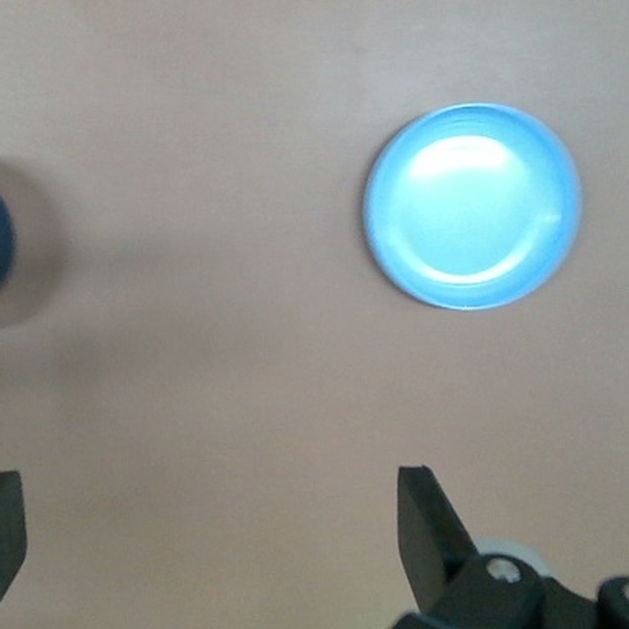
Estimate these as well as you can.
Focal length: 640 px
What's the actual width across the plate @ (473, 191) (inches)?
I'd estimate 8.0 in.
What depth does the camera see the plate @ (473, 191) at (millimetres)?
About 615 mm.
